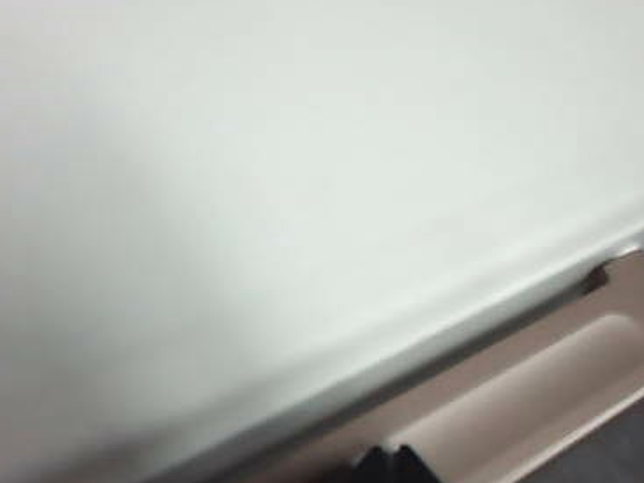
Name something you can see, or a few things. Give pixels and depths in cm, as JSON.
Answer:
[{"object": "beige handle", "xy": [556, 399], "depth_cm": 13.8}]

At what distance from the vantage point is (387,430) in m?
0.129

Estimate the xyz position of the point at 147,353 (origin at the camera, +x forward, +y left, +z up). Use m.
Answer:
(0.119, 0.025, -0.016)

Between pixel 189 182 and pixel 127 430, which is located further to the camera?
pixel 189 182

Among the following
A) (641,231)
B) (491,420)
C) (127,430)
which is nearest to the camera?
(127,430)

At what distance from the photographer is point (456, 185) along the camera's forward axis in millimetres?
146

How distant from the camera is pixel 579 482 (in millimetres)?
337

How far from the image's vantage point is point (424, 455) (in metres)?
0.128

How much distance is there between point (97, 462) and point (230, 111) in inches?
2.66

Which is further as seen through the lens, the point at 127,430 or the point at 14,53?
the point at 14,53

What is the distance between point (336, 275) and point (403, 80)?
0.050 meters

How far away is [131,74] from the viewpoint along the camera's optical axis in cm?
15.2

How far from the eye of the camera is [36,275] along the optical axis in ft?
0.410

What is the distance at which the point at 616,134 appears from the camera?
160 millimetres

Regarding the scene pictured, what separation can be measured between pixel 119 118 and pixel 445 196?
0.059 m

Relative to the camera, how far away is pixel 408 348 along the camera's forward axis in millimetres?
131

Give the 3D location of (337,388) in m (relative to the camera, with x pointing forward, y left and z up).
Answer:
(0.127, -0.003, -0.023)
